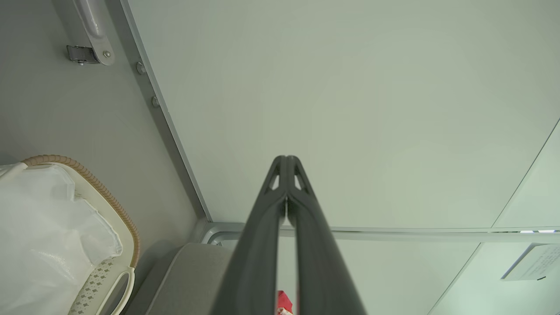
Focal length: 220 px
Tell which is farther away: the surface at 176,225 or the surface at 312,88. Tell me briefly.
Looks like the surface at 176,225.

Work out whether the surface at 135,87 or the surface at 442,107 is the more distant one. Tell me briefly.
The surface at 135,87 lies farther out.

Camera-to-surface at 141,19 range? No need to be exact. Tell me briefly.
Around 52 centimeters.

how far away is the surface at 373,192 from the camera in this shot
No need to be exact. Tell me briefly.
73 centimeters or so.

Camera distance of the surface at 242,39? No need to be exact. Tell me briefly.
52 centimeters.

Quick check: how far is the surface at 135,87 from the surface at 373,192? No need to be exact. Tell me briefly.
Looks like 82 centimeters.

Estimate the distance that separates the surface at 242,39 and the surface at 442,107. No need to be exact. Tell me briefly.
My estimate is 53 centimeters.

